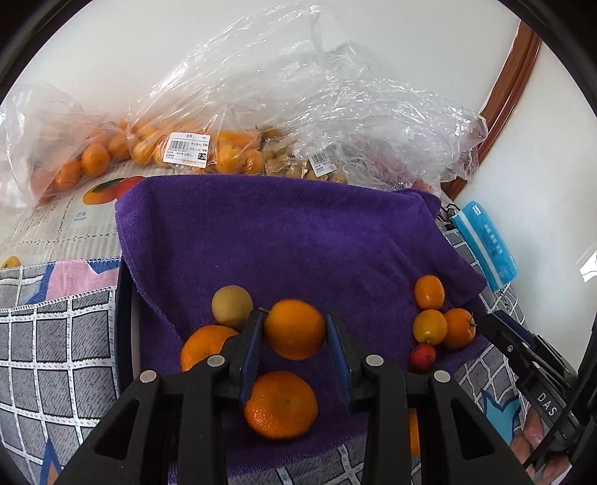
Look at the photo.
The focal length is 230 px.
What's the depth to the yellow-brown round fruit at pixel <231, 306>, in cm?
~12.8 cm
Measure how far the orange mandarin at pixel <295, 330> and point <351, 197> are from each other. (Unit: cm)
~18.0 cm
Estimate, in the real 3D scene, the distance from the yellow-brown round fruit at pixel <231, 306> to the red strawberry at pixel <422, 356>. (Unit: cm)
~15.0 cm
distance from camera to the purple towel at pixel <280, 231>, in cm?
~20.6 cm
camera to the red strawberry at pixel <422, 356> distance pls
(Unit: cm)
~15.1 cm
